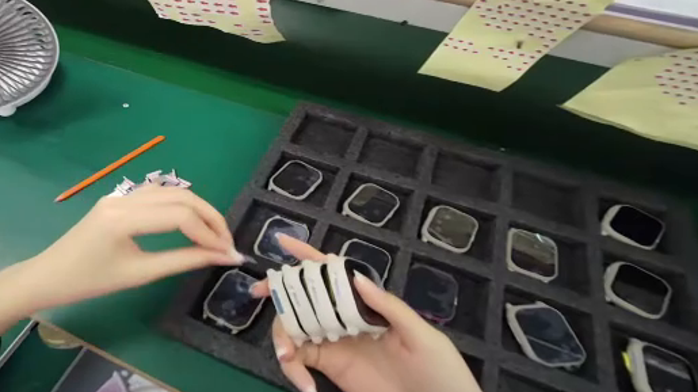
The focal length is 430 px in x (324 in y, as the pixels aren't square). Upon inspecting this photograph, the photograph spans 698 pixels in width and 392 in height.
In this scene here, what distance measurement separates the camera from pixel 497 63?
1.166 feet

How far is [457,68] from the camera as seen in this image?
1.190 ft

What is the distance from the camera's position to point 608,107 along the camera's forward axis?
39.1cm

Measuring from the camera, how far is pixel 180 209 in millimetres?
246

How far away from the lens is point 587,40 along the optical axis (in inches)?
12.74

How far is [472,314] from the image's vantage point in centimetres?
41.2

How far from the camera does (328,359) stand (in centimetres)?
30.3

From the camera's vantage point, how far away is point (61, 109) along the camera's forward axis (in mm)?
425

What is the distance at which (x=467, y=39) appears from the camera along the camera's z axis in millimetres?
339

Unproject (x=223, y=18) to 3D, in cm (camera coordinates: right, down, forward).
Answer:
(-10.7, -21.3, 35.9)
